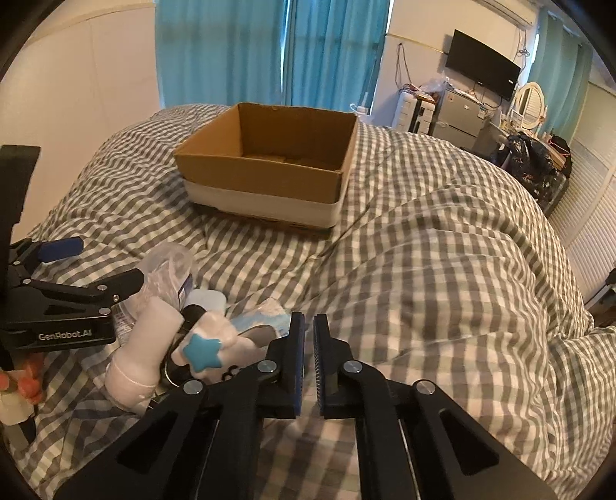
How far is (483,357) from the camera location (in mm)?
109

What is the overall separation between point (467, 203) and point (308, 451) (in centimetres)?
31.4

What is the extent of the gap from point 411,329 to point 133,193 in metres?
0.370

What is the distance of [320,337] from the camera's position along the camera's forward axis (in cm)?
10.0

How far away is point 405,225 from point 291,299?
0.155m

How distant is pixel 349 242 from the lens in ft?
0.927

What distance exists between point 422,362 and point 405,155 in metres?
0.397

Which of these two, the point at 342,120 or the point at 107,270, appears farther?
the point at 342,120

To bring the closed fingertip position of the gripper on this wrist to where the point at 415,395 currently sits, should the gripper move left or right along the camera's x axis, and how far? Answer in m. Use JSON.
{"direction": "right", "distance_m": 0.034}

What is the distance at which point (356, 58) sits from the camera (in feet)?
5.185

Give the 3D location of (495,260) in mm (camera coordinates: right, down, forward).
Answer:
(175, 3, 171)

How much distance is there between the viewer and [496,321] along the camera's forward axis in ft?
0.419

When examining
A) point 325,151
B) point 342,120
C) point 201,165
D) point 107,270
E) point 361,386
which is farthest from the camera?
point 325,151

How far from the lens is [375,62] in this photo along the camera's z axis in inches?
61.62

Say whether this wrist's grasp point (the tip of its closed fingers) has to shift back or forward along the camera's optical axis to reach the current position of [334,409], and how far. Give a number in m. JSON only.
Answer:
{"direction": "back", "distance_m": 0.063}

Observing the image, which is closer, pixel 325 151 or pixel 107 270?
pixel 107 270

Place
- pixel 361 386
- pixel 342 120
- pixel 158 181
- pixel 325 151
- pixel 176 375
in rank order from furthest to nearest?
pixel 325 151 → pixel 342 120 → pixel 158 181 → pixel 176 375 → pixel 361 386

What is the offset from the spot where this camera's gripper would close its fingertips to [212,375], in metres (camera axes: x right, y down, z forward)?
(-0.062, 0.039, 0.001)

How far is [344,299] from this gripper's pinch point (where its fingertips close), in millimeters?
78

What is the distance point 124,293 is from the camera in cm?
12.4

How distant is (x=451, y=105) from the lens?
1.311 metres

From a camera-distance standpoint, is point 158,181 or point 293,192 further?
point 158,181

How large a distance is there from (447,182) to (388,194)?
0.406 ft

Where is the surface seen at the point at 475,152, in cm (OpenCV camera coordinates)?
(132.1, -83.6, 139.1)

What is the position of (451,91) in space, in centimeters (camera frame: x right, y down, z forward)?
(110.0, -127.9, 123.6)

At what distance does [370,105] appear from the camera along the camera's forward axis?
1874 mm

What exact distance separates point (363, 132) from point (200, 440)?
22.70 inches
